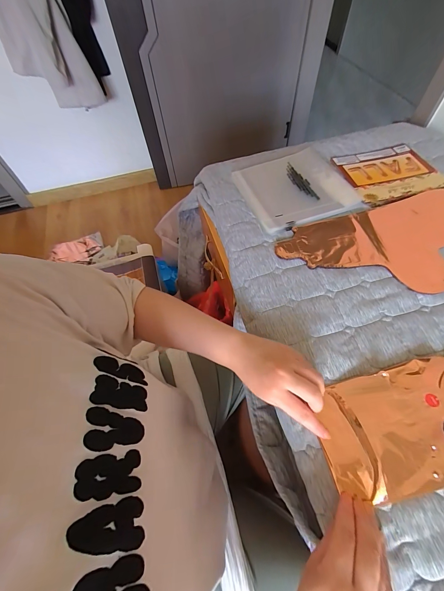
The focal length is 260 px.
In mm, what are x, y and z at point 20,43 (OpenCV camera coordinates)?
(-731, -917, 912)

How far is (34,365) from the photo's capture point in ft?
0.707

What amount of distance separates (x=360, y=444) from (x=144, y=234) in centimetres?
147.6

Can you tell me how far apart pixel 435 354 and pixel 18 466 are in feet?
1.573

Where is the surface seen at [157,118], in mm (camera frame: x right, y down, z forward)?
(-325, -900, 1284)

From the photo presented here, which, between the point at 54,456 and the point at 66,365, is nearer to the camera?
the point at 54,456

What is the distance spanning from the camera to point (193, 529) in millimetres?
310

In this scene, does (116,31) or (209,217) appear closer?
(209,217)

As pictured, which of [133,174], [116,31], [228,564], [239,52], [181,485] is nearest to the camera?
[181,485]

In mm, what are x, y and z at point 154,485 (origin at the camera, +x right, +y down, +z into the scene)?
(-66, 186, 271)

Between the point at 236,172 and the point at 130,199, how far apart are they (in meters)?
1.133

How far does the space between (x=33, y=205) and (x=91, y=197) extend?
1.063ft

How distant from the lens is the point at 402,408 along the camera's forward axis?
0.334 meters

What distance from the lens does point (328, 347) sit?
15.37 inches

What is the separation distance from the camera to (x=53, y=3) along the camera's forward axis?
0.823m

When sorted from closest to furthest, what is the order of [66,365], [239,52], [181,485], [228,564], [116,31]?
[66,365], [181,485], [228,564], [239,52], [116,31]

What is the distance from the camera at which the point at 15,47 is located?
933 millimetres

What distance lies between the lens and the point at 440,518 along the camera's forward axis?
29.2 cm

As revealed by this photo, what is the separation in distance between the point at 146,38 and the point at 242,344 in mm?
1207

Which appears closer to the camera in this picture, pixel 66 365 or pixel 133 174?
pixel 66 365

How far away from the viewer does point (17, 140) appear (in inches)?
49.87

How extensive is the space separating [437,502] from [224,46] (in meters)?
1.150

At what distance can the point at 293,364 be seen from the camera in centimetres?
34.0
